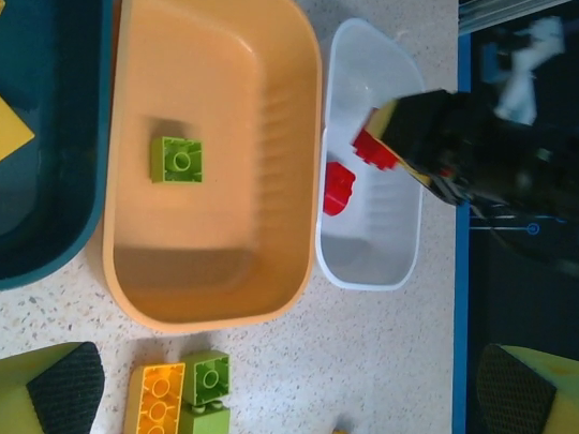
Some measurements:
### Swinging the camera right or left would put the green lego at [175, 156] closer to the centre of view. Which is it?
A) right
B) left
B

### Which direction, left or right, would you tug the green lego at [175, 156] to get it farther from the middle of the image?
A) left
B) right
A

